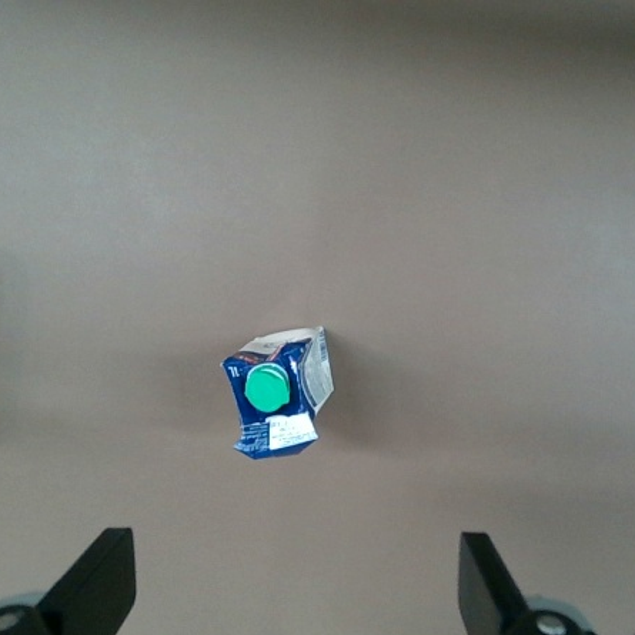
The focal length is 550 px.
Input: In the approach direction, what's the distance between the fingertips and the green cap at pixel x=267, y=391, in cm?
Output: 24.8 centimetres
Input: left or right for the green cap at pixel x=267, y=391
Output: left
